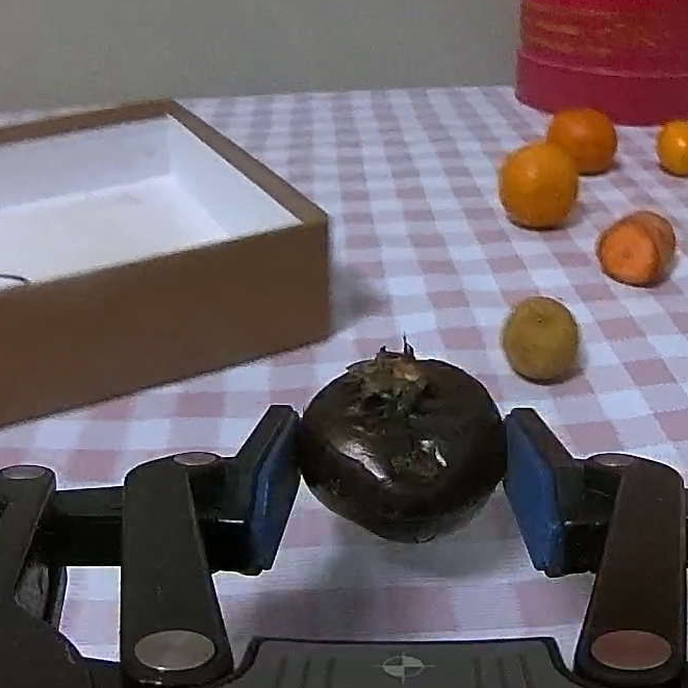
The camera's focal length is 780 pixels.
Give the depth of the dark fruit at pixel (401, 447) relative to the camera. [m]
about 0.136 metres
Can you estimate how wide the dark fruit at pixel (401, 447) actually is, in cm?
about 3.7 centimetres
